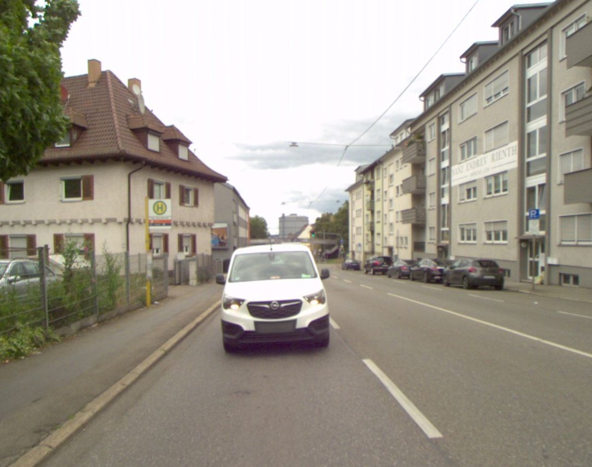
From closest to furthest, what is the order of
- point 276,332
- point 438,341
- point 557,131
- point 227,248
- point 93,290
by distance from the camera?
point 276,332 < point 438,341 < point 93,290 < point 557,131 < point 227,248

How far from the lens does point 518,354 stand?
781 centimetres

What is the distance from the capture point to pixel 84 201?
2423cm

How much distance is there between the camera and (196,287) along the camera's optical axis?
24470 mm

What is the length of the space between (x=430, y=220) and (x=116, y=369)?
3661cm

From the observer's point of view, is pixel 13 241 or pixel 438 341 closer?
pixel 438 341

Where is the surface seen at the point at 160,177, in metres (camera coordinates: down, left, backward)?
(-2.99, 7.48, -26.60)

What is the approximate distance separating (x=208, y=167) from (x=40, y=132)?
2689 cm

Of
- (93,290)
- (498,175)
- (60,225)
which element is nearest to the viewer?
(93,290)

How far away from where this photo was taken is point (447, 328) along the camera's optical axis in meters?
10.6

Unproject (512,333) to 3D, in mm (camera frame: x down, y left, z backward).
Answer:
(2041, -4348, -9908)

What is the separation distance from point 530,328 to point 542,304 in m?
6.93

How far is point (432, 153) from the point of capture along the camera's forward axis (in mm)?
40487

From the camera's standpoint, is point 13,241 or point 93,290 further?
point 13,241

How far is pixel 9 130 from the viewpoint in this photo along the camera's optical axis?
5582 mm

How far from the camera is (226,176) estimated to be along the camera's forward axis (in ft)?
109

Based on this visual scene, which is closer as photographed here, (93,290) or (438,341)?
(438,341)

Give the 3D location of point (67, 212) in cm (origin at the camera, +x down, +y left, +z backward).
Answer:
(-100, 1168, -2453)

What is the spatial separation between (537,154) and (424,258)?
17636mm

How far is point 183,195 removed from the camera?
28777 mm

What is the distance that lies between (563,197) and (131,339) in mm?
20133

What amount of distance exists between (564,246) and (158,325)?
18871 mm

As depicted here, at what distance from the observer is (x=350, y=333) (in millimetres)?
10222
